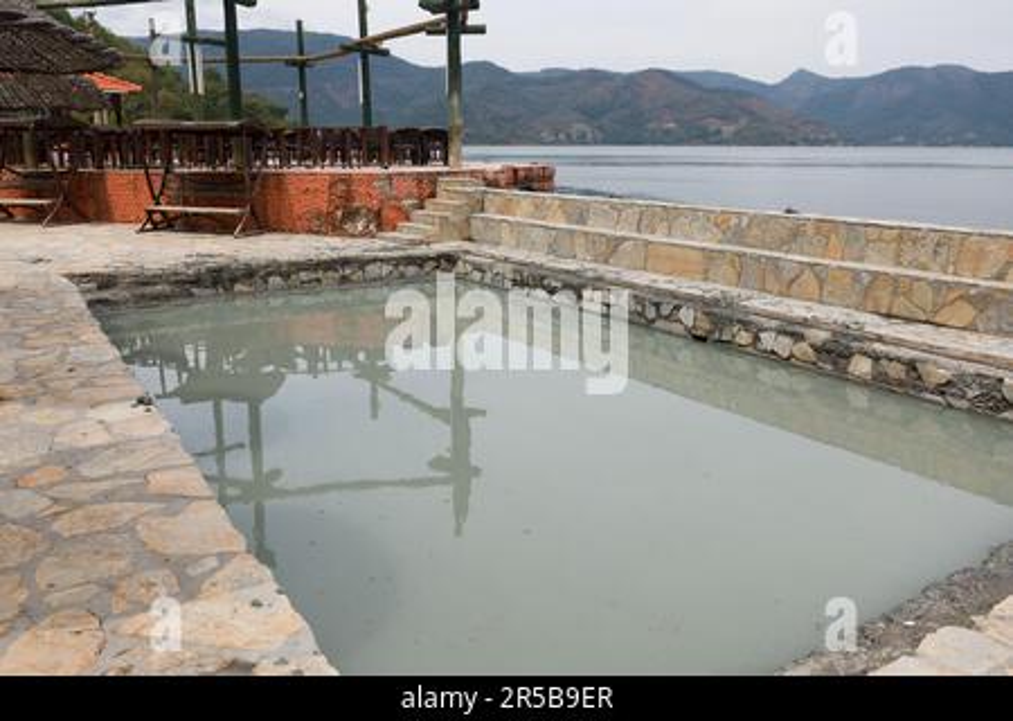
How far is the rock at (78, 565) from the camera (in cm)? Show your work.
Edges: (35, 573), (133, 549)
Physical span: about 33.5 cm
Apparent span = sqrt((133 - 35)^2 + (573 - 549)^2) = 101 px
Focal length: about 850 px
Distance = focal length * physical span / apparent span = 850 * 33.5 / 101 = 281.9 cm
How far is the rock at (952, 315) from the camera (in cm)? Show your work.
Edges: (936, 314), (976, 314)
Physical span: about 29.2 cm
Apparent span = 976 - 936 = 40 px
Distance = focal length * physical span / apparent span = 850 * 29.2 / 40 = 620.5 cm
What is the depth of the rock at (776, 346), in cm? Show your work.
Edges: (758, 336), (793, 347)
Physical span: about 28.7 cm
Apparent span = sqrt((793 - 758)^2 + (347 - 336)^2) = 37 px
Distance = focal length * physical span / apparent span = 850 * 28.7 / 37 = 659.3 cm
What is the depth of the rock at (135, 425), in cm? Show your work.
Edges: (110, 431), (168, 423)
Physical span: about 27.7 cm
Apparent span = sqrt((168 - 110)^2 + (431 - 423)^2) = 59 px
Distance = focal length * physical span / apparent span = 850 * 27.7 / 59 = 399.1 cm
